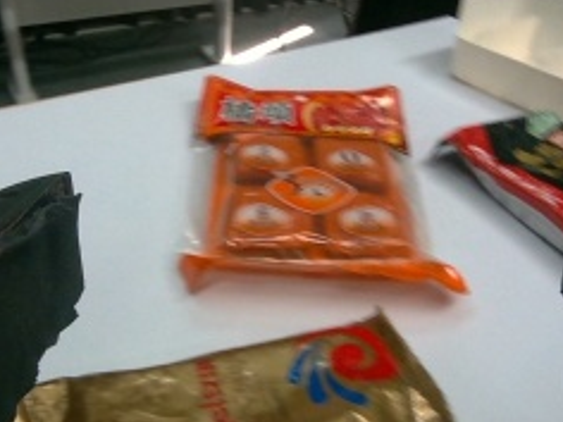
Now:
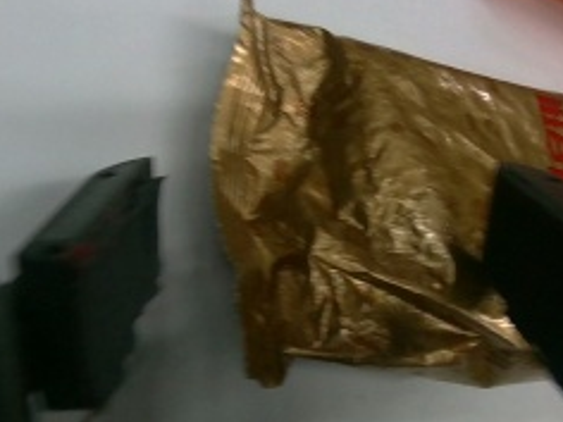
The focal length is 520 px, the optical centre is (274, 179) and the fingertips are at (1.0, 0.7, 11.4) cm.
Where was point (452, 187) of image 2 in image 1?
out of view
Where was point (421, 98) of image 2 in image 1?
[117, 398]
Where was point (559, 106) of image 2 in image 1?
[211, 362]
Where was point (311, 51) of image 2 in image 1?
[59, 393]
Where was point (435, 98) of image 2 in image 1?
[127, 394]
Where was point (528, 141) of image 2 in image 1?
[187, 395]
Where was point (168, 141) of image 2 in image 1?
out of view
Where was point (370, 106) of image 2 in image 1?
[86, 416]
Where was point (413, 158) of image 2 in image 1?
out of view
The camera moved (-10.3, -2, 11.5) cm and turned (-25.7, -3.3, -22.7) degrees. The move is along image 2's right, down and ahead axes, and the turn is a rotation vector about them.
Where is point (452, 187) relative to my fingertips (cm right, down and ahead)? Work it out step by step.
Match in image 1: out of view, so can't triangulate
Depth ≈ 11.9 cm
Right of the camera = (x - centre x) * depth / focal length = (452 - 274) * 11.9 / 520 = 4.1 cm
Down from the camera = (y - centre y) * depth / focal length = (187 - 179) * 11.9 / 520 = 0.2 cm
From the fingertips = (right, down, depth) - fingertips = (4.1, 0.2, 11.9) - (1.0, 0.7, 11.4) = (3.1, -0.5, 0.5) cm
Would closing now pinch that exact spot? maybe
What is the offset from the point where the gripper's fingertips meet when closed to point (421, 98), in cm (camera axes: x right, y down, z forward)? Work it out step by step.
Match in image 1: (117, 398)
Lens distortion: small
Without the rotation = (117, 398) rotated by (25.7, 3.3, 22.7) degrees = (134, 92)
Shift in x = 134 - 421 = -287 px
Pixels from centre = 134 - 274 = -140 px
Depth = (focal length * move right - pixels from centre * move ahead) / shift = (520 * (-10.3) - (-140) * 11.5) / (-287) = (-5356 - (-1610)) / (-287) = -3746 / (-287) = 13.1 cm
Right of the camera = (x - centre x) * depth / focal length = (421 - 274) * 13.1 / 520 = 3.7 cm
Down from the camera = (y - centre y) * depth / focal length = (98 - 179) * 13.1 / 520 = -2.0 cm
From the fingertips = (right, down, depth) - fingertips = (3.7, -2.0, 13.1) - (1.0, 0.7, 11.4) = (2.7, -2.7, 1.7) cm
Would closing now pinch that exact spot? no
